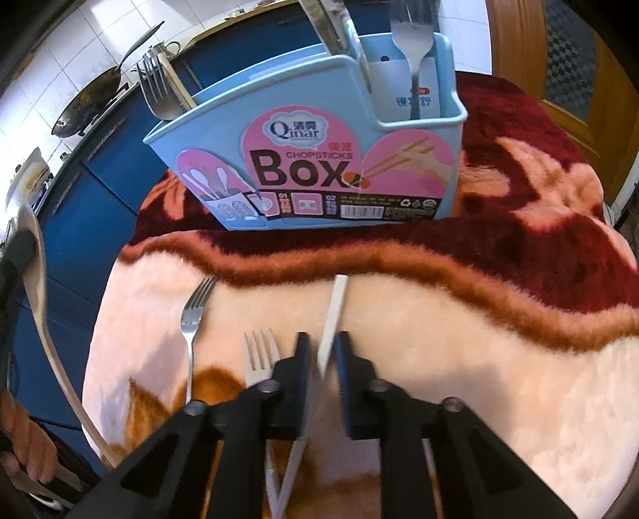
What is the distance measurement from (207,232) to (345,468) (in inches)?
8.26

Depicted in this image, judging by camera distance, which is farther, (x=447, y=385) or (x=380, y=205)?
(x=380, y=205)

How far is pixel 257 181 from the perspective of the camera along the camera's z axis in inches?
5.26

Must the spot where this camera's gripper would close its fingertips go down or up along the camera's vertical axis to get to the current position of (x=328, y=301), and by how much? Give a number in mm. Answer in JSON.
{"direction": "up", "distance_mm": 23}

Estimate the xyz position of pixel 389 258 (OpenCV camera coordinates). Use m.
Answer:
(0.040, -0.011, 0.137)

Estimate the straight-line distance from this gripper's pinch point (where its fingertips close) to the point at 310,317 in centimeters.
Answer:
1.7

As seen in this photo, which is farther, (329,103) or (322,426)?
(322,426)

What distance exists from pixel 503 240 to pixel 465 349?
0.07 meters

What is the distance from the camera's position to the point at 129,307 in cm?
20.2

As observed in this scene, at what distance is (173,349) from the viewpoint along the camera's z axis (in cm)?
15.8

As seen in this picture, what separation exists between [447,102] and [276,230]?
145mm

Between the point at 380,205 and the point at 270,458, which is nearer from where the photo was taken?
the point at 270,458

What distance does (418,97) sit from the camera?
114mm

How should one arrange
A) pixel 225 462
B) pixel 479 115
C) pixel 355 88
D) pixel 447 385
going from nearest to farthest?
1. pixel 225 462
2. pixel 355 88
3. pixel 447 385
4. pixel 479 115

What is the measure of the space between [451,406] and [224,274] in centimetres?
16.3

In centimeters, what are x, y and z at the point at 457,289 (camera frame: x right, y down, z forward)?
(7.3, 0.6, 11.6)

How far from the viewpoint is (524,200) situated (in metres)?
0.13

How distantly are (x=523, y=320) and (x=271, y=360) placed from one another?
0.14 m

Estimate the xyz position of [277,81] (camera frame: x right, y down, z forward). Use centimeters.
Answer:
(-1.7, -8.0, 7.5)

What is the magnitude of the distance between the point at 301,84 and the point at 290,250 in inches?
4.16

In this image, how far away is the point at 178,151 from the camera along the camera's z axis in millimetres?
118

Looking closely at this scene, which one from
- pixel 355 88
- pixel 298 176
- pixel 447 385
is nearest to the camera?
pixel 355 88

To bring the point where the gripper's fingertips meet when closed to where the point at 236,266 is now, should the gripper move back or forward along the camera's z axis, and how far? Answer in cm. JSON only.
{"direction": "forward", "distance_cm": 4.2}

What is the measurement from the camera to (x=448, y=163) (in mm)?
104

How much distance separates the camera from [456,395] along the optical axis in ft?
0.31

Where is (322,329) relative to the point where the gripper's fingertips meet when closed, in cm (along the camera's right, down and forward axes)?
(0.0, -0.8, 0.0)

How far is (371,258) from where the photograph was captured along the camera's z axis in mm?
141
